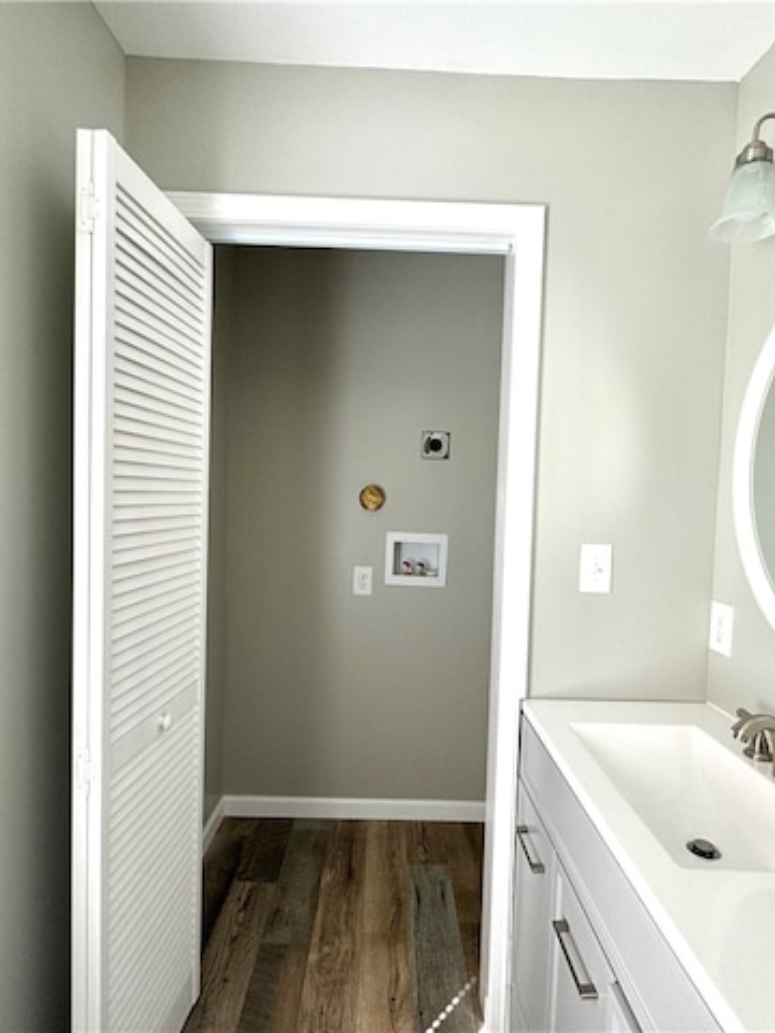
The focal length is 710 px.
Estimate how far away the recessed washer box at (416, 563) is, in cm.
305.7
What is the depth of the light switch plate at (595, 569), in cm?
184.1
